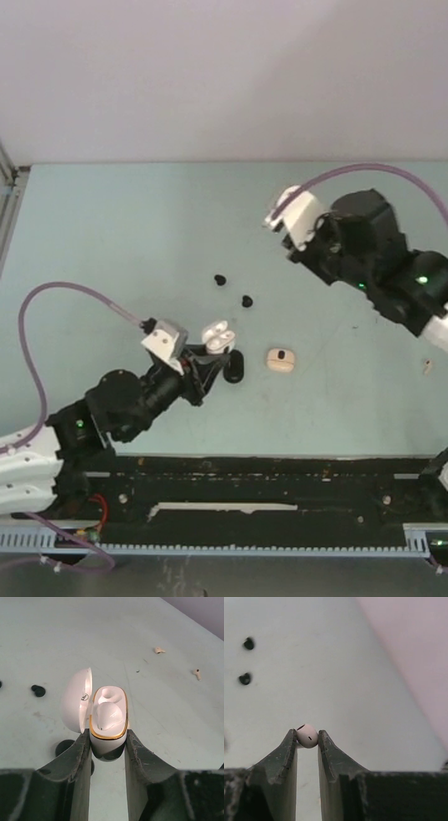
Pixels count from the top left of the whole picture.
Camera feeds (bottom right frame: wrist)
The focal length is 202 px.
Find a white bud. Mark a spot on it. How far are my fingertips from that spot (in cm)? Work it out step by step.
Where the fingertips would meet: pixel (307, 733), depth ~ 14.9 cm
White bud: pixel (308, 733), depth ~ 14.1 cm
Forward = object depth - fingertip depth = 14.1 - 14.9 = -0.8 cm
Right of the fingertips ~ 0.0 cm
Down from the fingertips ~ -0.1 cm
Straight-line distance = sqrt(forward**2 + right**2 + down**2) = sqrt((-0.8)**2 + 0.0**2 + (-0.1)**2) = 0.8 cm
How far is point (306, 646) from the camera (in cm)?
48.0
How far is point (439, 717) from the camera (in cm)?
60.9
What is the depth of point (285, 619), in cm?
46.3
